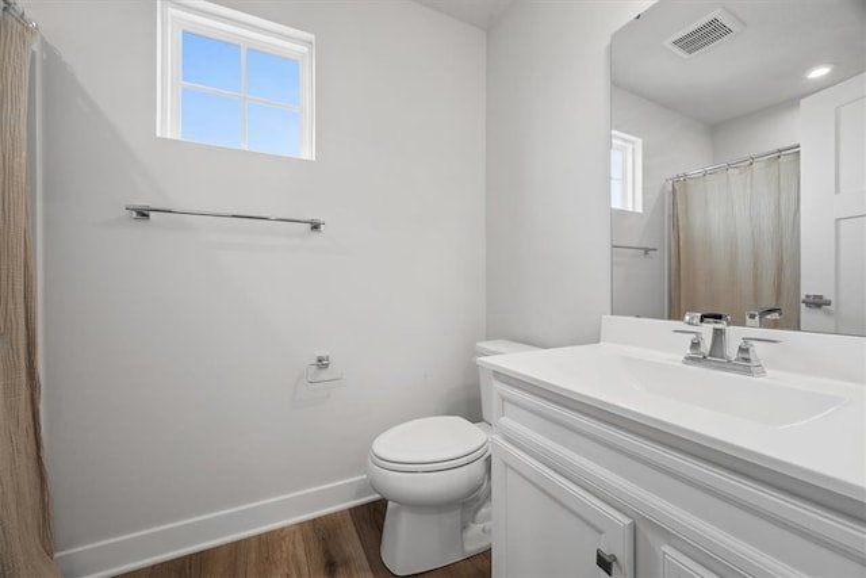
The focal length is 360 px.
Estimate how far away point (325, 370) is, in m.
1.587
